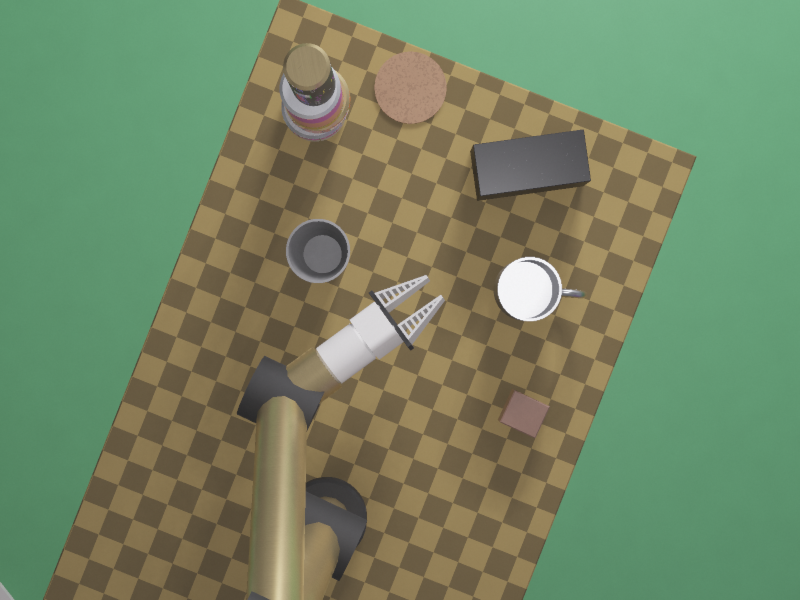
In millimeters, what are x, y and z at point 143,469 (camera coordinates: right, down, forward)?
(-340, 225, 1943)

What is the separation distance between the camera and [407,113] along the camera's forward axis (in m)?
1.942

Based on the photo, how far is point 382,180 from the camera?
1.945 m

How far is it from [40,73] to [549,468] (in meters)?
1.251

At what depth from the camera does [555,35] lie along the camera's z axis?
2.622 m

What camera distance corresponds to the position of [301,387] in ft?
5.940

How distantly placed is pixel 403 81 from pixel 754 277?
3.139ft

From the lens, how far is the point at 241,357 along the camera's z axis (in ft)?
6.377

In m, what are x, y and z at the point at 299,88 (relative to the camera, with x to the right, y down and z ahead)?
(-0.112, -0.236, 1.635)

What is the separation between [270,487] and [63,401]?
1.039 m

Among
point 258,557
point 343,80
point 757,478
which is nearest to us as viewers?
point 258,557

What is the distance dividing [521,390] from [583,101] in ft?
2.771

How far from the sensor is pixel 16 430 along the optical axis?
8.590ft

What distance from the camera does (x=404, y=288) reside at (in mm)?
1842

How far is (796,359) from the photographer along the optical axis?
103.06 inches

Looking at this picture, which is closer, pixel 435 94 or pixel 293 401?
pixel 293 401

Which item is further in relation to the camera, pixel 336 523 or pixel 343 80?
pixel 343 80

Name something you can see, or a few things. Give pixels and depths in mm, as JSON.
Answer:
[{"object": "mug", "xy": [530, 289], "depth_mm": 1940}, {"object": "box", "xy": [530, 165], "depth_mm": 1862}]
